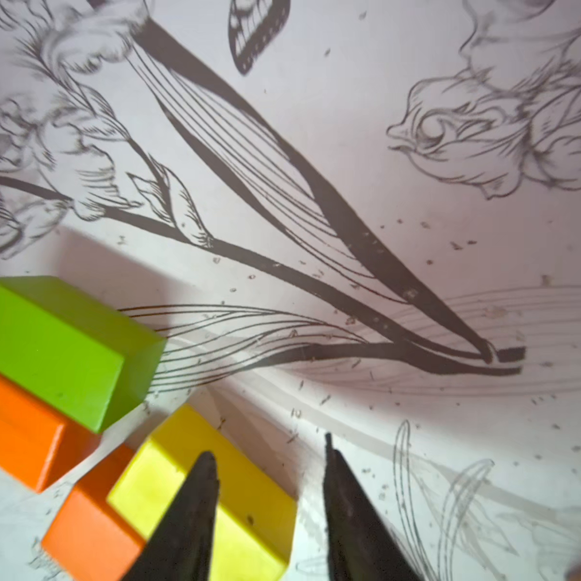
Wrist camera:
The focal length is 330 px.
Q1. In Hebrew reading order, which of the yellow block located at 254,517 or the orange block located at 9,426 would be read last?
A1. the orange block

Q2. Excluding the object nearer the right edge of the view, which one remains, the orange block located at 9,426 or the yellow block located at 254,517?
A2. the orange block

